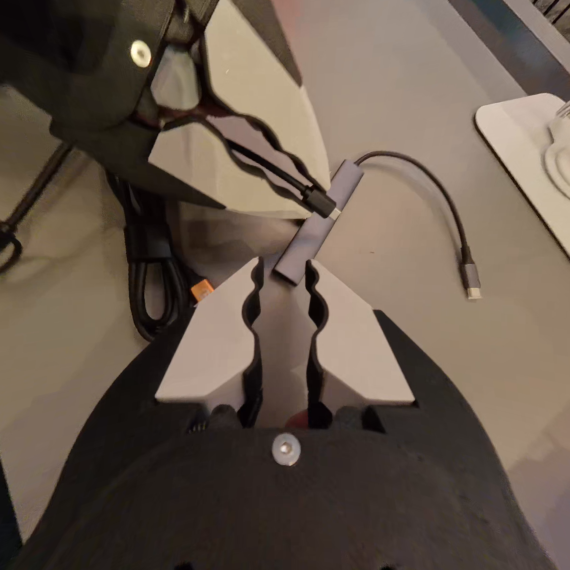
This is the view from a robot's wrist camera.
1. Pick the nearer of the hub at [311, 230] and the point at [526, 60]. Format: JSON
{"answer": "hub at [311, 230]"}
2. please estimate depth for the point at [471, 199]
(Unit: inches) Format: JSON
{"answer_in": 9.2}
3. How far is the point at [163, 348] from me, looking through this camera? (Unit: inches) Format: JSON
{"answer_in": 3.0}
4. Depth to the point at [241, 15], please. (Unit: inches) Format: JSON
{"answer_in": 3.5}
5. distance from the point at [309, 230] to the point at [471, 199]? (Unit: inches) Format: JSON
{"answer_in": 7.0}
